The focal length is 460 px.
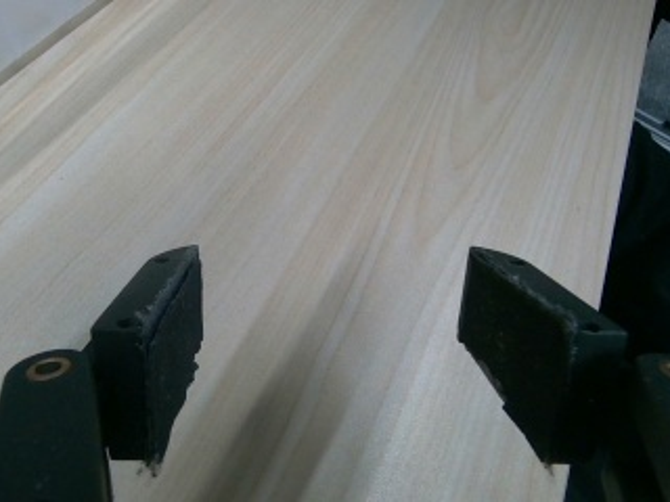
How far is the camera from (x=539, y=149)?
0.20 meters

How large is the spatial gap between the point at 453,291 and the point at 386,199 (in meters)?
0.04

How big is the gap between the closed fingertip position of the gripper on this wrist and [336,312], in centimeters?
3.5

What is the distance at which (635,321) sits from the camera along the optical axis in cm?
27.9

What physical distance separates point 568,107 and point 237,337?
18.4 centimetres

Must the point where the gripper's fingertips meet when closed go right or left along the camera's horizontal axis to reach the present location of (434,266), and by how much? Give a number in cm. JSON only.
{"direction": "right", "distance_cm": 3.6}

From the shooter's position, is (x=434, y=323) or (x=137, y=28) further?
(x=137, y=28)

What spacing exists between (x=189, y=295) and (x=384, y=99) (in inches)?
5.46

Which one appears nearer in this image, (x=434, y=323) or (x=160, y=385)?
(x=160, y=385)

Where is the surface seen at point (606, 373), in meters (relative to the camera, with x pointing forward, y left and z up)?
(0.064, -0.036, -0.017)

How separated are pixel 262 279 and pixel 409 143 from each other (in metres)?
0.08

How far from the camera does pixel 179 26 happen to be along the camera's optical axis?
18.2 centimetres

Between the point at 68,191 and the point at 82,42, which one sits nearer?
the point at 68,191

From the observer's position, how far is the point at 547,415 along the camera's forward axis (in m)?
0.07

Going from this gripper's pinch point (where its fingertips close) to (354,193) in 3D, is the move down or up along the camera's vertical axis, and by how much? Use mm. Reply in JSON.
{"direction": "up", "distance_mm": 29}

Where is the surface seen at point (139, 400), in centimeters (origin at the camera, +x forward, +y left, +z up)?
(6.6, 2.9, -2.3)

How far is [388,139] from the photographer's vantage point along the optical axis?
0.18 meters

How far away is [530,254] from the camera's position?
17.7cm

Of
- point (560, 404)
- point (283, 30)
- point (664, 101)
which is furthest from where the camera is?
point (664, 101)

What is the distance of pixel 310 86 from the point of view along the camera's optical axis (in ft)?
0.61

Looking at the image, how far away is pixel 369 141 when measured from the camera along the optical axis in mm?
181

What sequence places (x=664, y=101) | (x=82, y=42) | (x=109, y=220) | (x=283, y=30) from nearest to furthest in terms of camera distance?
(x=109, y=220) → (x=82, y=42) → (x=283, y=30) → (x=664, y=101)

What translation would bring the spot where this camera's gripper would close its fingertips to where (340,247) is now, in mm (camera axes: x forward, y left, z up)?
(44, -2, 9)

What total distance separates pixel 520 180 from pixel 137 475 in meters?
0.17

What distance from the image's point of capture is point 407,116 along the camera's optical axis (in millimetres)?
192

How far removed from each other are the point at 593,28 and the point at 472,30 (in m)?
0.07

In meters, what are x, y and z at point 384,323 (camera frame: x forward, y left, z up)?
(0.150, -0.016, -0.023)
